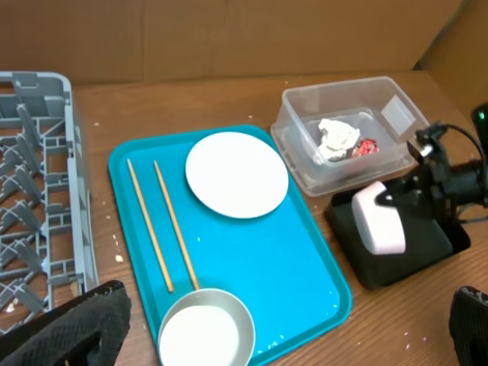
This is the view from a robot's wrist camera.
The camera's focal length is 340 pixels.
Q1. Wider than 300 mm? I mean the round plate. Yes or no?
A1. no

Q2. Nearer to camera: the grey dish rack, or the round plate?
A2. the grey dish rack

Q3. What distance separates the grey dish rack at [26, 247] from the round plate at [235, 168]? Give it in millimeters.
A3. 333 mm

